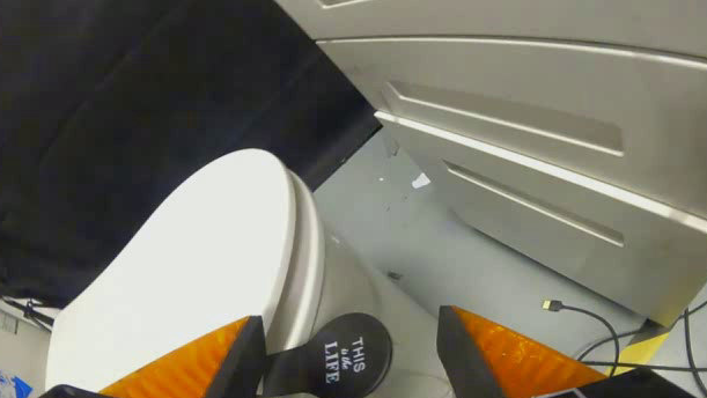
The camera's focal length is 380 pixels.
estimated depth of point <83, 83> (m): 0.692
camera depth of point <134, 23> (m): 0.684
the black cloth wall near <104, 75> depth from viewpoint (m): 0.712
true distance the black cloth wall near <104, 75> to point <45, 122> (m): 0.205
